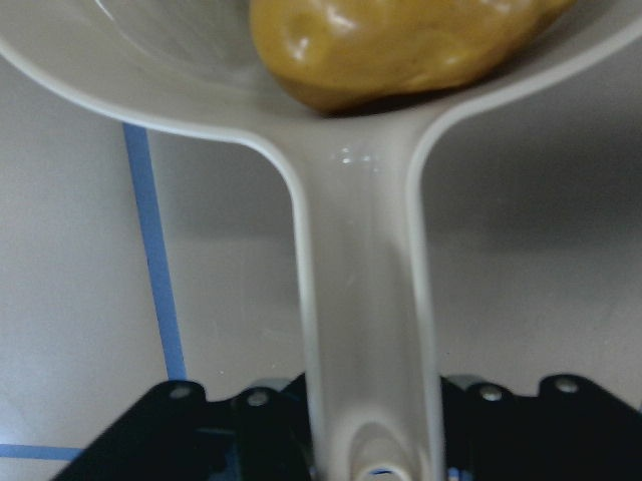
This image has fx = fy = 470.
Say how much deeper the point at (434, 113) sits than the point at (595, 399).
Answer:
1.1 inches
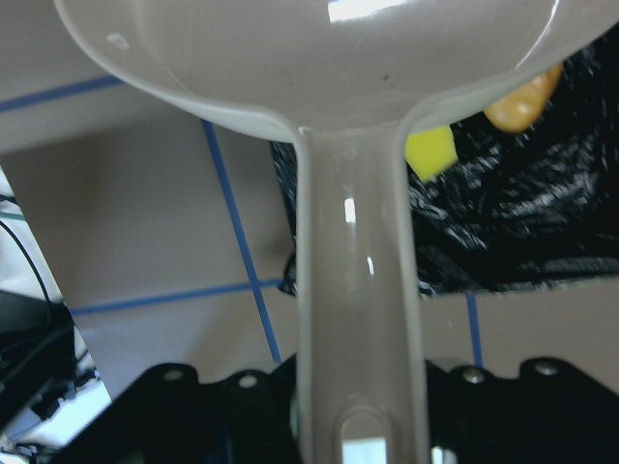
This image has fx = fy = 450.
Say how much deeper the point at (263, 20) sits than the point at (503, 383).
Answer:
4.2 inches
